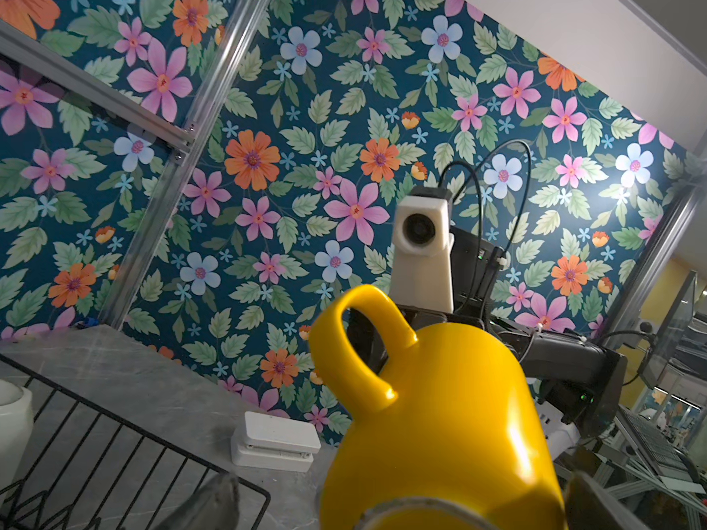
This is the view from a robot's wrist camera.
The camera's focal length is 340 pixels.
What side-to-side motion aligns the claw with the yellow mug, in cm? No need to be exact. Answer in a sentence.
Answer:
Laterally, the yellow mug lies away from the gripper tips by 1 cm right.
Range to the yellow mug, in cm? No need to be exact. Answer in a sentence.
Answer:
The camera is separated from the yellow mug by 9 cm.
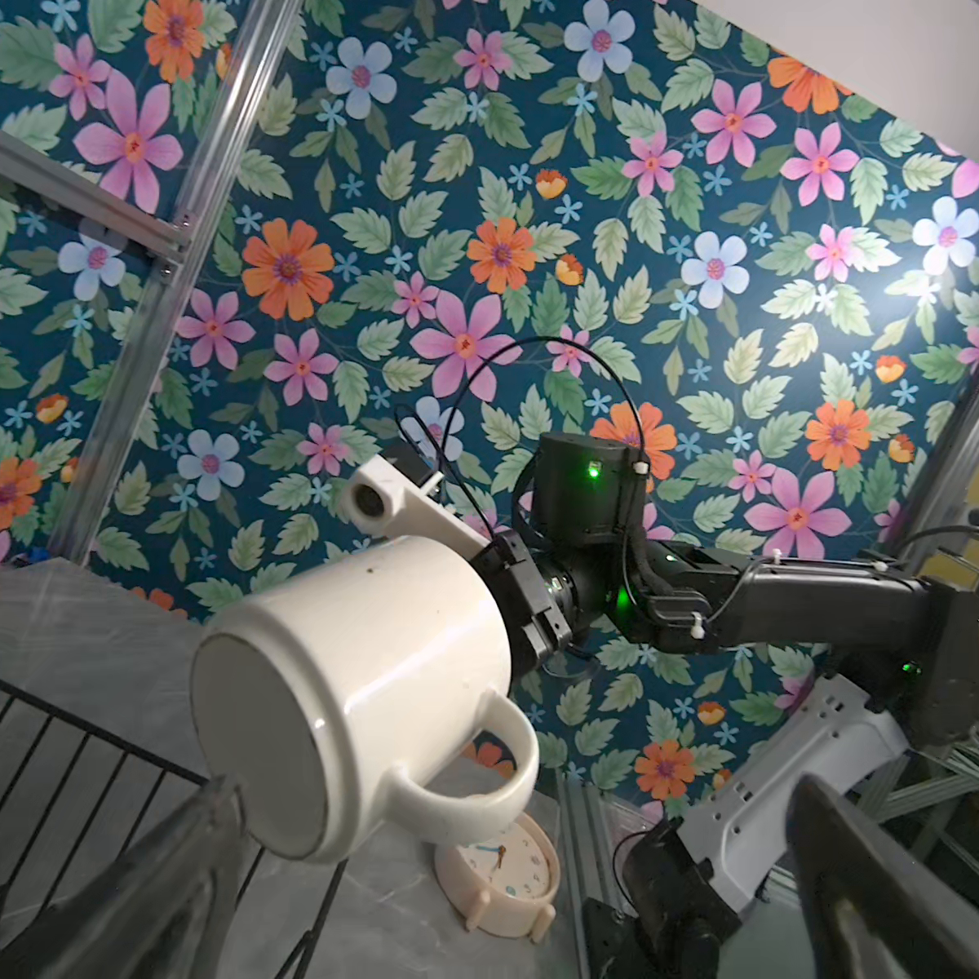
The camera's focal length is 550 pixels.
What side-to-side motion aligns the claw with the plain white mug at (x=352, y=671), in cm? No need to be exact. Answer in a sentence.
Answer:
Laterally, the plain white mug at (x=352, y=671) lies away from the gripper tips by 5 cm left.
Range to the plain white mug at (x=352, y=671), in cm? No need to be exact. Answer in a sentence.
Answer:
The camera is separated from the plain white mug at (x=352, y=671) by 16 cm.
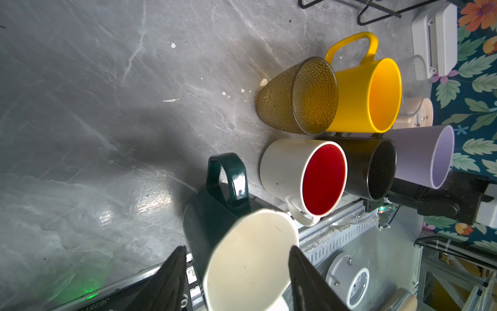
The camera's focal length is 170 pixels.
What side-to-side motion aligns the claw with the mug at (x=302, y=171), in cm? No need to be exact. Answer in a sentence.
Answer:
Laterally, the mug at (x=302, y=171) lies away from the gripper tips by 7 cm right.
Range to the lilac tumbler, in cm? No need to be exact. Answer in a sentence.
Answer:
The camera is separated from the lilac tumbler by 24 cm.
